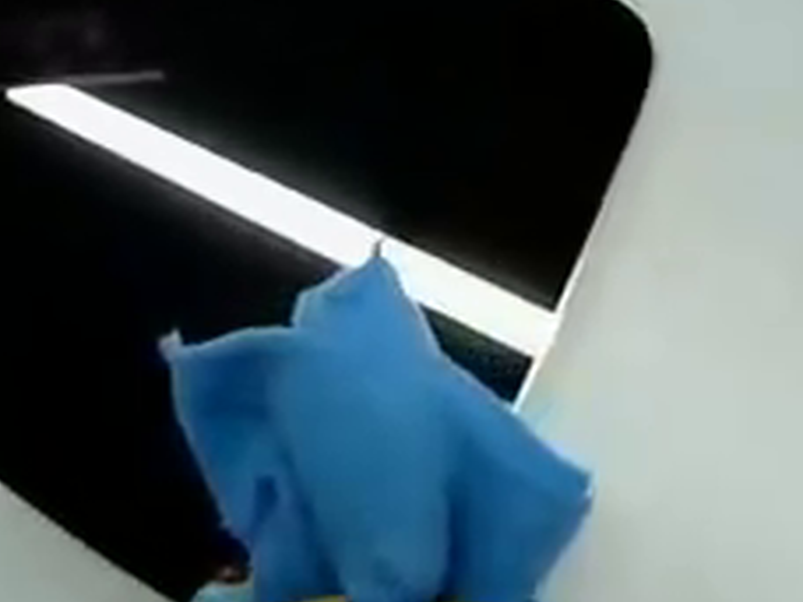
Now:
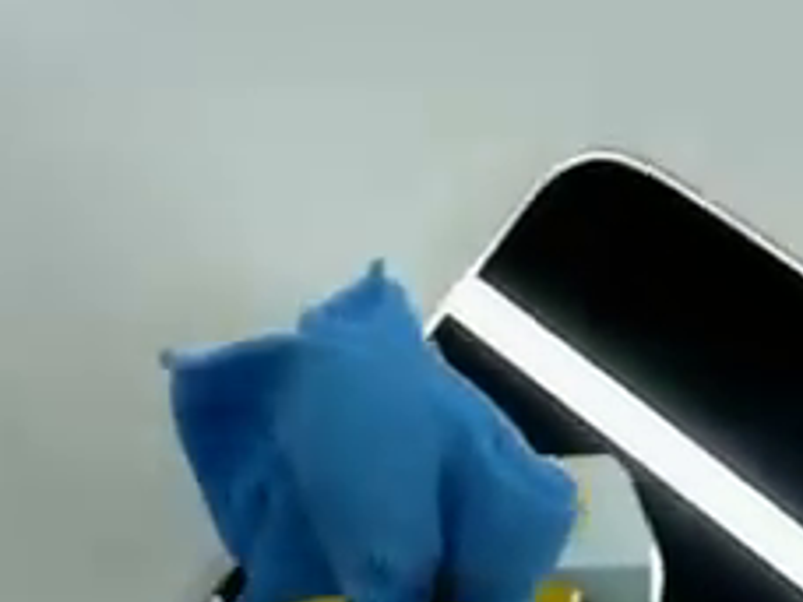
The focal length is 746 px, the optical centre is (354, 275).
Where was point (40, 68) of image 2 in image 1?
out of view
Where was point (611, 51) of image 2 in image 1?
out of view
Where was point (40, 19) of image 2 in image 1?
out of view
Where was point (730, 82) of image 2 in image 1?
out of view
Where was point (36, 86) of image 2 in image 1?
out of view
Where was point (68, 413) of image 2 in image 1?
out of view
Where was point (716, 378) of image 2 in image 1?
out of view
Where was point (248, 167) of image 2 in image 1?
out of view
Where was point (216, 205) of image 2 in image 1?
out of view
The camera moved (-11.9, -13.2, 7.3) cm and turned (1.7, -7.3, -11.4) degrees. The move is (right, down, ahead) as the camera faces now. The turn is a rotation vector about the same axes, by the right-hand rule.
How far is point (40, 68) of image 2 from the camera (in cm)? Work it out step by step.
Same point in image 1: out of view, so can't triangulate
Depth ≈ 20.9 cm
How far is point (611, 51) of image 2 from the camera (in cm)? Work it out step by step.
Same point in image 1: out of view, so can't triangulate
Depth ≈ 16.4 cm
